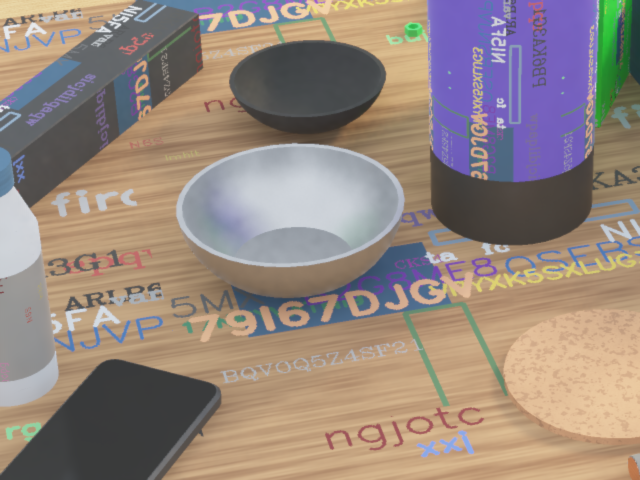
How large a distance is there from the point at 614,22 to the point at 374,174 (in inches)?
7.33

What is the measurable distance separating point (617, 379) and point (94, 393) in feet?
0.825

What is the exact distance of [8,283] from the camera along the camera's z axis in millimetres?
997

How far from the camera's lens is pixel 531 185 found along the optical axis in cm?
111.2

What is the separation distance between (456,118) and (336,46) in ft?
0.619

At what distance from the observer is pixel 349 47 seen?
4.168ft

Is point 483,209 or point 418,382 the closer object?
point 418,382

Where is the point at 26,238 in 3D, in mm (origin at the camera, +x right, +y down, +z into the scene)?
(-137, -1, 995)

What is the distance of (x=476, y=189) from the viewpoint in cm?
111.9

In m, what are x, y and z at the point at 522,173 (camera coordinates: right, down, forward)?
(0.105, -0.034, 1.107)

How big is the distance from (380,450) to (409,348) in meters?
0.081

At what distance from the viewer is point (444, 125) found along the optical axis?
1.114 m

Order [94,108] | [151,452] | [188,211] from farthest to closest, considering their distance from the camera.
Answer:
[94,108] > [188,211] > [151,452]

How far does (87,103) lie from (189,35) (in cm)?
10.5

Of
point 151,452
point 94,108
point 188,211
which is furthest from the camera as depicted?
point 94,108

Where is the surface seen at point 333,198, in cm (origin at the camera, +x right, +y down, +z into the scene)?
(0.7, -2.2, 114.9)

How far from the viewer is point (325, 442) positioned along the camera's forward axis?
1.001 m

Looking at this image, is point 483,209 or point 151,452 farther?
point 483,209

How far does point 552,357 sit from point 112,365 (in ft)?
0.706

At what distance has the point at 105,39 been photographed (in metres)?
1.264

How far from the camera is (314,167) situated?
1151mm

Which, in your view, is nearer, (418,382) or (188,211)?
(418,382)

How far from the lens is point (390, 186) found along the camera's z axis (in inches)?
44.03
